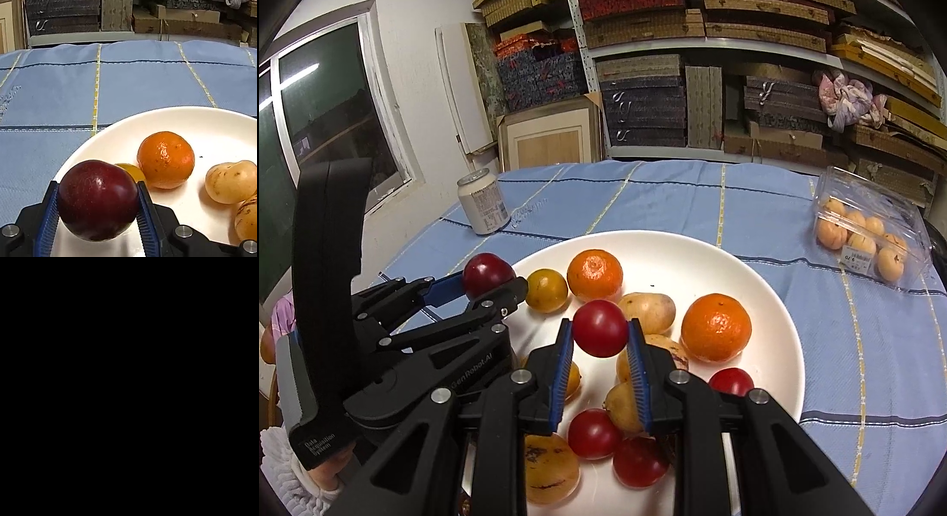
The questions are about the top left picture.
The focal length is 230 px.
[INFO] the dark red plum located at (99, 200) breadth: 38 millimetres
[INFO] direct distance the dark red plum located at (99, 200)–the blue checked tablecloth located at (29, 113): 217 millimetres
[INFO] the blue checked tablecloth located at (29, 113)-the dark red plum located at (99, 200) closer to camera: the dark red plum
